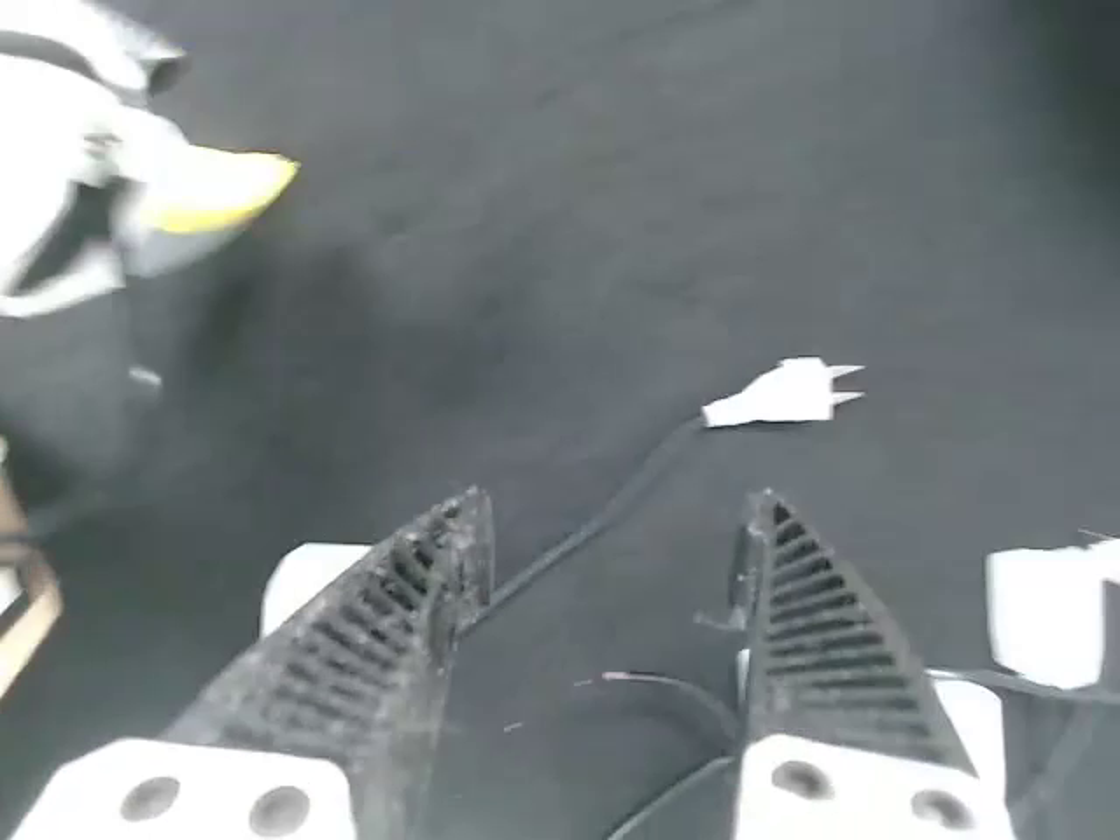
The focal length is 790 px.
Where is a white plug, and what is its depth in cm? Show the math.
Location: (795, 392)
Edges: (781, 360), (784, 421)
Apparent size = √((784 - 781)² + (421 - 360)²) = 61 px
Actual size ≈ 2.4 cm
Depth = focal length × actual size / apparent size = 790 × 2.4 / 61 = 31.1 cm
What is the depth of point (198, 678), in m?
0.271
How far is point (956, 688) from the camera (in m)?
0.305
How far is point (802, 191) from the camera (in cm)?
31.7
